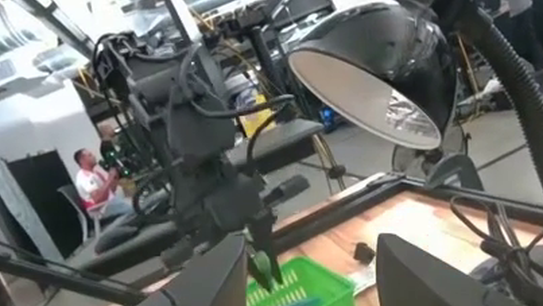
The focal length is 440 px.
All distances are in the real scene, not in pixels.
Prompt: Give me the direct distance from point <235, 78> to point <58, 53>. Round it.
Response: 482 centimetres

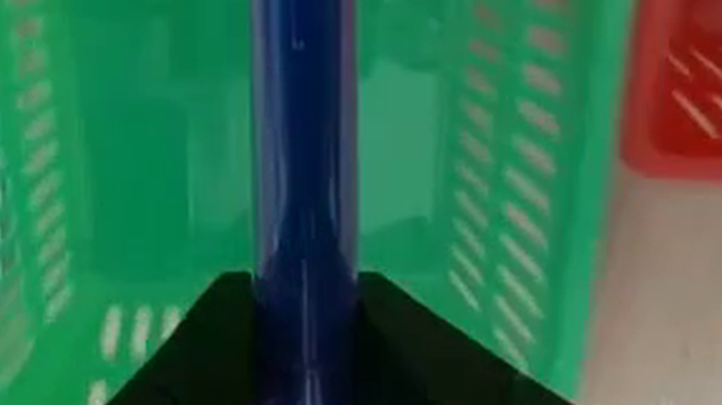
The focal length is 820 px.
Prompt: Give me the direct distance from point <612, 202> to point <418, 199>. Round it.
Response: 5 centimetres

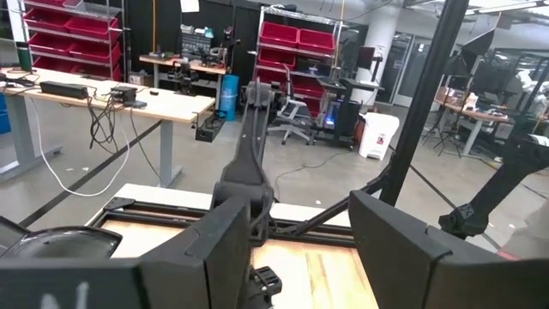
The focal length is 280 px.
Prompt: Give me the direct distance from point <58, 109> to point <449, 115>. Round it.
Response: 653 centimetres

